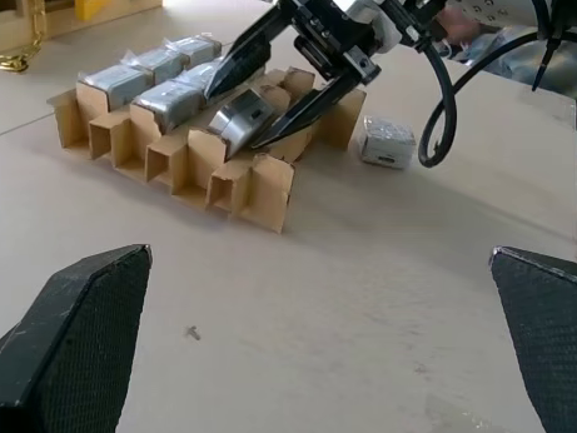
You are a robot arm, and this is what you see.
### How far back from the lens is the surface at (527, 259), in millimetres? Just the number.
92

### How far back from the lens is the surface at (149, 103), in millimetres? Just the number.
309

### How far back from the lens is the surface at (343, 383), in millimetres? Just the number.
225

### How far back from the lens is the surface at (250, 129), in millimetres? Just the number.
303

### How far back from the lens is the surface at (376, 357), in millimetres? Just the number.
241

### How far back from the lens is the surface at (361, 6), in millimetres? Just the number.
276

